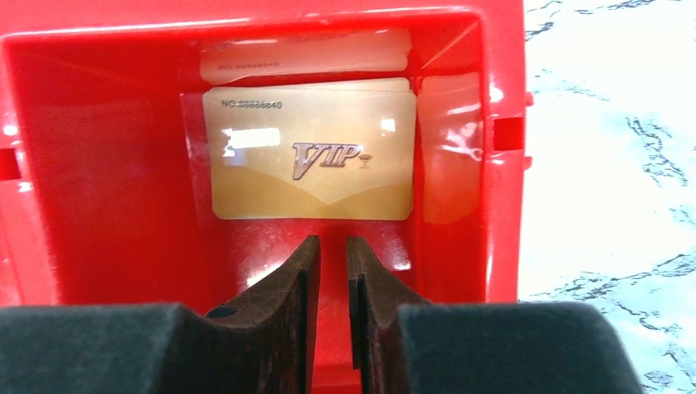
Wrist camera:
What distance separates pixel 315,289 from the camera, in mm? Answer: Around 118 millimetres.
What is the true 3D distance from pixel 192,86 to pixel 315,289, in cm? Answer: Around 9.2 centimetres.
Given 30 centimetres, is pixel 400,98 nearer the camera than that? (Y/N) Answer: Y.
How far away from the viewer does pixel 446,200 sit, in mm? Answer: Around 115 millimetres.
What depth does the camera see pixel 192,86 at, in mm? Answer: Around 139 millimetres.
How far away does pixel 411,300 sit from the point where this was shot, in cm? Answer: Around 8.1 centimetres.
